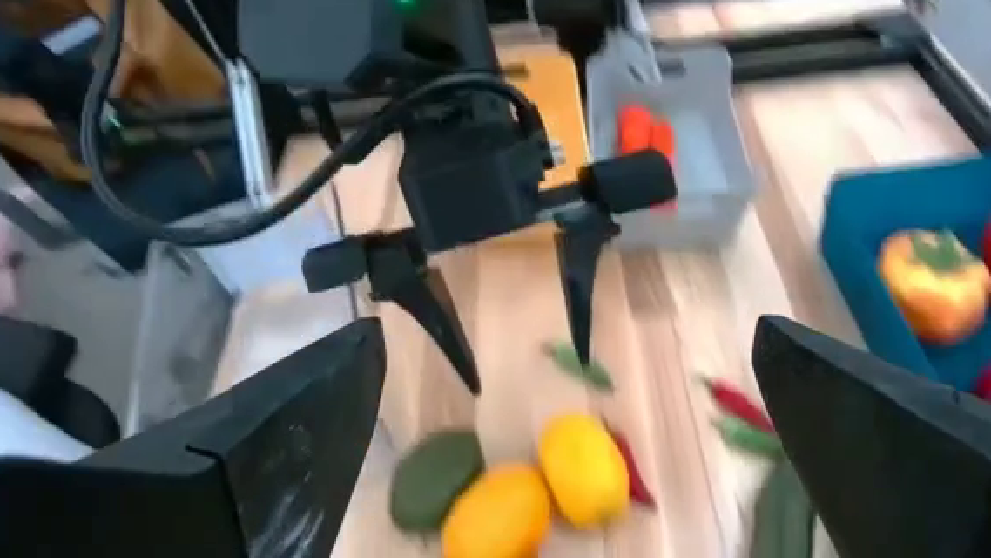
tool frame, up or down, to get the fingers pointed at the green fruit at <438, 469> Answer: Down.
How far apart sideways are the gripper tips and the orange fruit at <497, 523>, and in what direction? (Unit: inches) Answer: Left by 1.0 in.
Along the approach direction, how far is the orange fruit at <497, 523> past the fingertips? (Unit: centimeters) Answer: About 17.0 cm.
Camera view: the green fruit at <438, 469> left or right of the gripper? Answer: Left.
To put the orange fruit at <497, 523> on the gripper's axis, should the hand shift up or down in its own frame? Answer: Down.
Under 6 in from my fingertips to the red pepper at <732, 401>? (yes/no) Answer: No.
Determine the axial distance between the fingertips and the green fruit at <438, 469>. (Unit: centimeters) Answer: About 20.7 cm.
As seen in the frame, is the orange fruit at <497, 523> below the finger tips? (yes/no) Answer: Yes.
